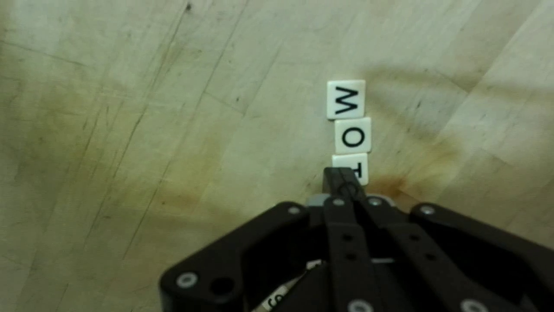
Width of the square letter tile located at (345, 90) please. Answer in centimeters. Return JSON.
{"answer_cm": 1.9}
